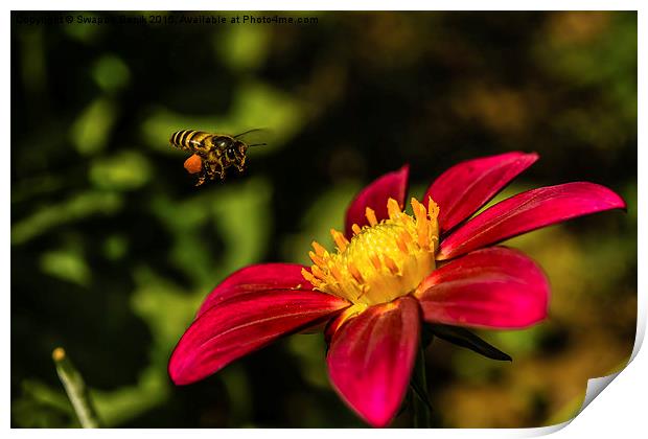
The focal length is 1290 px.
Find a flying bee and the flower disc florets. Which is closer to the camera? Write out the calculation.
Flying bee: pixel (212, 152), depth ≈ 19.1 cm
Flower disc florets: pixel (378, 256), depth ≈ 16.0 cm
Comparison: 16.0 < 19.1
Closer: flower disc florets
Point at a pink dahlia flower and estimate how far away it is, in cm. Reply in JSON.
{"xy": [394, 280], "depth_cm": 15.8}
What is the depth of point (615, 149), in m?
0.21
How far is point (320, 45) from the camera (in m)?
0.22
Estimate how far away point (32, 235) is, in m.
0.22
